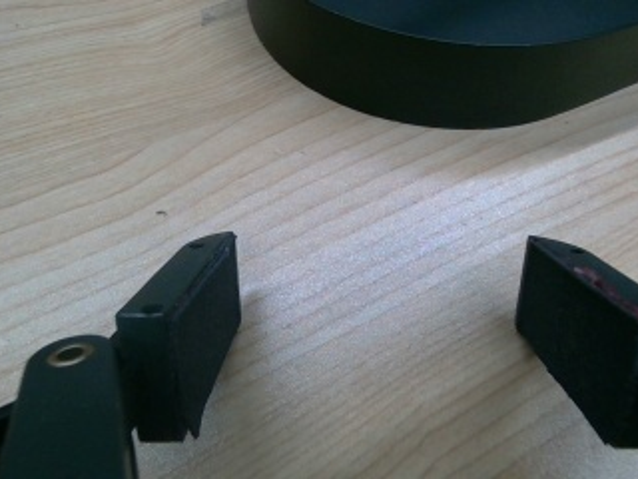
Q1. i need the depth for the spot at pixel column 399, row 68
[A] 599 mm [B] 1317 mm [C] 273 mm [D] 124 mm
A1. [D] 124 mm

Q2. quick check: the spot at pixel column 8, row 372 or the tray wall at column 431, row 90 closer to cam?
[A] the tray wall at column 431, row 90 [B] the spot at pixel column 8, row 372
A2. [B] the spot at pixel column 8, row 372

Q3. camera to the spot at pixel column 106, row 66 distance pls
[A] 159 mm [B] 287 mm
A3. [A] 159 mm

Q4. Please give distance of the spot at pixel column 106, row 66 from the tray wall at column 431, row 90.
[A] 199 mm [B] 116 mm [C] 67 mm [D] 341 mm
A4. [B] 116 mm

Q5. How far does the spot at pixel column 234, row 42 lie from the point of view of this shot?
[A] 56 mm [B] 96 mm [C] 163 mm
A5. [C] 163 mm

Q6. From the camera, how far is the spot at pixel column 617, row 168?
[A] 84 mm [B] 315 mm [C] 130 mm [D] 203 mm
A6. [C] 130 mm

